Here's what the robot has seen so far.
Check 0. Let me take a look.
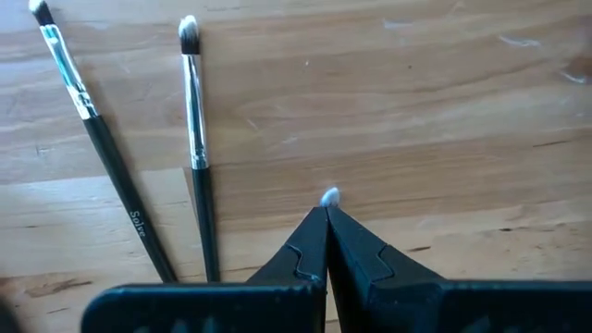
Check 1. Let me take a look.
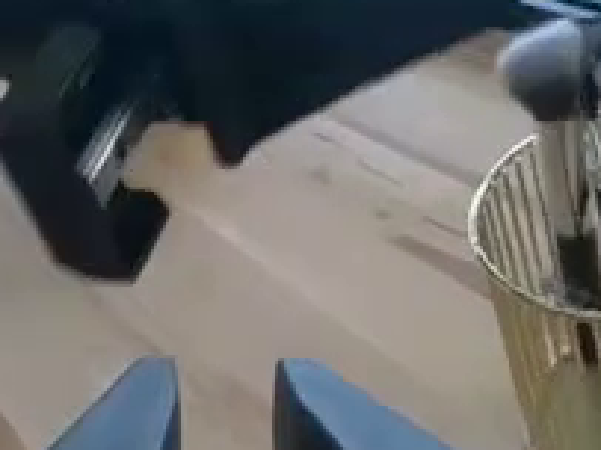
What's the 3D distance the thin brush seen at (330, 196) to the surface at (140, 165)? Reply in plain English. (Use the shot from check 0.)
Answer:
The distance is about 7.6 centimeters.
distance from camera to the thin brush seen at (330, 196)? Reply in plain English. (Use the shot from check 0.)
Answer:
It's about 12.4 centimeters away.
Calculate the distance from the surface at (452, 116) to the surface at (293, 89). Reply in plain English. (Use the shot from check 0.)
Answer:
About 6.0 centimeters, straight-line.
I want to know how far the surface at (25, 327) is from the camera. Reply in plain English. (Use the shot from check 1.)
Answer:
Its depth is about 46.4 centimeters.
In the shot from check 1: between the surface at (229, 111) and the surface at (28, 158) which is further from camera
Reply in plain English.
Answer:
The more distant is the surface at (229, 111).
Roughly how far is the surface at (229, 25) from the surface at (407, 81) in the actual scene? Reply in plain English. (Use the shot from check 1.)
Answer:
Roughly 29.7 centimeters in a straight line.
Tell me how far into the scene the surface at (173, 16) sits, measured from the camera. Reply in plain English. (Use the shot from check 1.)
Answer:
Looks like 21.7 centimeters.
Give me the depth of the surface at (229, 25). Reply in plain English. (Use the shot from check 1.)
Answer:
Its depth is about 22.5 centimeters.
